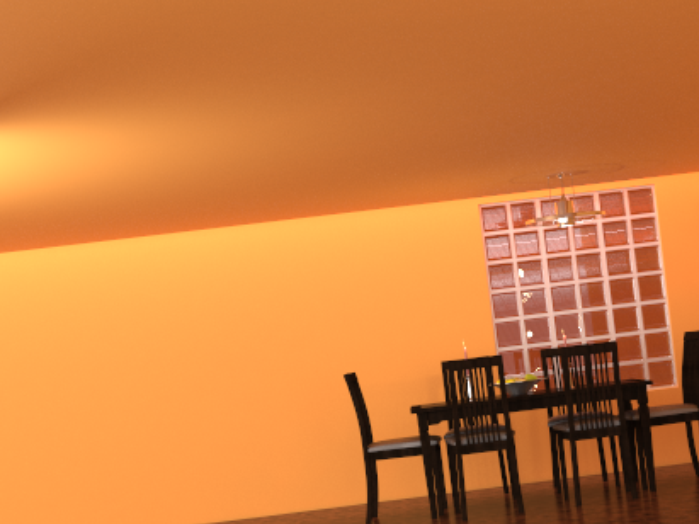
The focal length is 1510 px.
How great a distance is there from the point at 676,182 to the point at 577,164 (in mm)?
1685

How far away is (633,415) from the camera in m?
7.79

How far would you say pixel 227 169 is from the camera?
21.2ft

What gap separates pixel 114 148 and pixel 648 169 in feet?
11.9

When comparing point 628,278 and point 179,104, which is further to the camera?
point 628,278

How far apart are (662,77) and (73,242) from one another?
14.1 ft

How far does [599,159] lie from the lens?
24.8 feet

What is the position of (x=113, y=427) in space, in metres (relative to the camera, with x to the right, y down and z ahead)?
(-1.41, 1.00, 9.17)

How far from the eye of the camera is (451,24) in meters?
4.17

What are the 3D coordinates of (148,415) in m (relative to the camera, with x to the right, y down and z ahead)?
(-1.20, 0.93, 9.16)

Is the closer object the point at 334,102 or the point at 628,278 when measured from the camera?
the point at 334,102

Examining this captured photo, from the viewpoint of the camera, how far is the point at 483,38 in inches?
173

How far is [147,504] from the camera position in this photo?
9.12 m

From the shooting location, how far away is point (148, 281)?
922 cm

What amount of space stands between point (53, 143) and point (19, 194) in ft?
4.02

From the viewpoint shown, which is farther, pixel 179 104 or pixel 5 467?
pixel 5 467

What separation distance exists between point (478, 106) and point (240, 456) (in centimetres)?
412

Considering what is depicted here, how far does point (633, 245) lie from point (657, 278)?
25 centimetres

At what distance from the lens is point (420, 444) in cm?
771

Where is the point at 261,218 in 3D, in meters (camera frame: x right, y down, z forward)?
(-0.49, -0.24, 8.56)

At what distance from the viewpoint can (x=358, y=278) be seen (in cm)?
917
